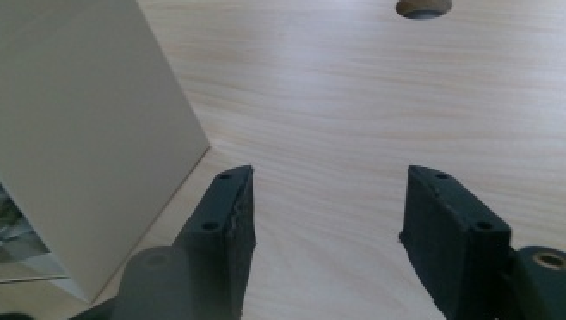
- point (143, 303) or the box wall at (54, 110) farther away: The box wall at (54, 110)
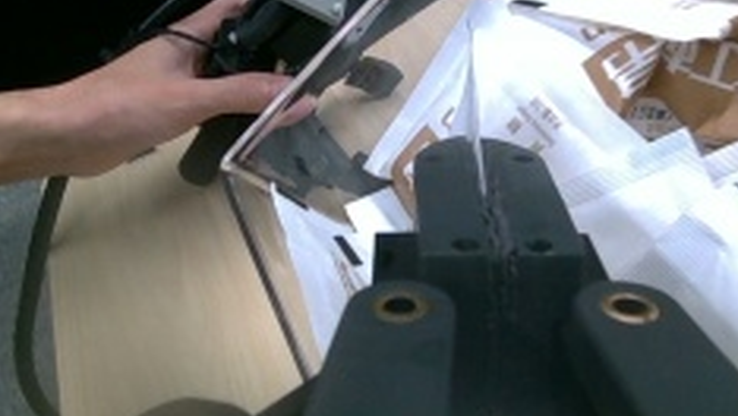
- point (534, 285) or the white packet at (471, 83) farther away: The white packet at (471, 83)
